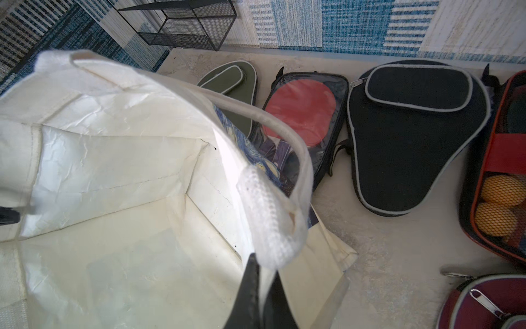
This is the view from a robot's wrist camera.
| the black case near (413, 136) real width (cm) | 25 |
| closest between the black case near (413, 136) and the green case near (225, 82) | black case |
